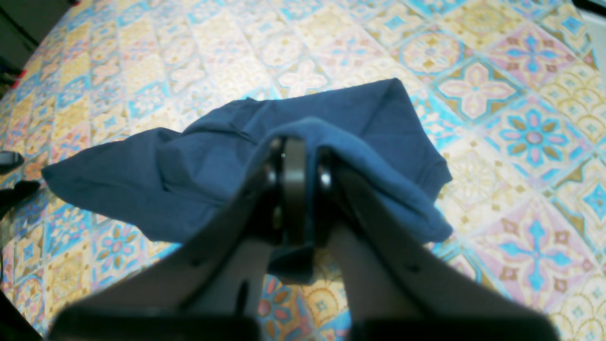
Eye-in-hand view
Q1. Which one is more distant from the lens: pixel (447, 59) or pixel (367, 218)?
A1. pixel (447, 59)

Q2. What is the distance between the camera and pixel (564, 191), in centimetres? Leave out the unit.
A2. 26.0

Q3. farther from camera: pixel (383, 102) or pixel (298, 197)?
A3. pixel (383, 102)

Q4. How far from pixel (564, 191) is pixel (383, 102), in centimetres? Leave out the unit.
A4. 20.8

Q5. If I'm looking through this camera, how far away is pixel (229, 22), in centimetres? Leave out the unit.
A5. 54.0

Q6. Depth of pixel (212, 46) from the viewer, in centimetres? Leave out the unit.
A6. 51.7

